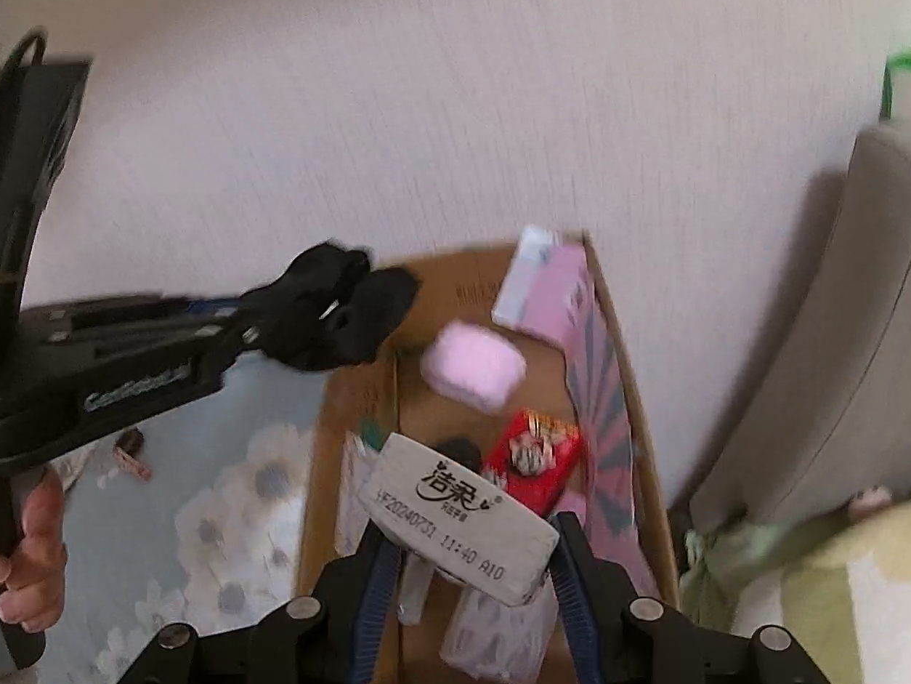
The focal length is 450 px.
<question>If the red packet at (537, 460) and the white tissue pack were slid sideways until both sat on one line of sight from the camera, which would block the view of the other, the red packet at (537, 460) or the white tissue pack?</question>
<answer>the white tissue pack</answer>
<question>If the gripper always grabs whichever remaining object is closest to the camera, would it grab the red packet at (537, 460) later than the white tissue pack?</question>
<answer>yes</answer>
